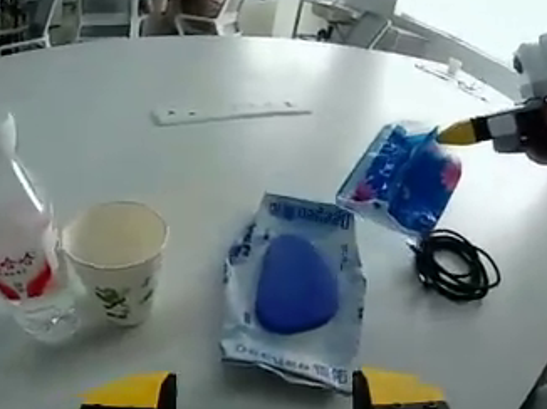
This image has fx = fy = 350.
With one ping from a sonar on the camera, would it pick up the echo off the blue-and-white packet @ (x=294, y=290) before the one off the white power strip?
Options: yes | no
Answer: yes
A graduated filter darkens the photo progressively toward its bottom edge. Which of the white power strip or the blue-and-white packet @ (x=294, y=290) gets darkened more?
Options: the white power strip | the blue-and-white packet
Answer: the blue-and-white packet
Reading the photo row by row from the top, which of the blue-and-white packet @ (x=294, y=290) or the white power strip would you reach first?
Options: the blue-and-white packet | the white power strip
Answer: the white power strip
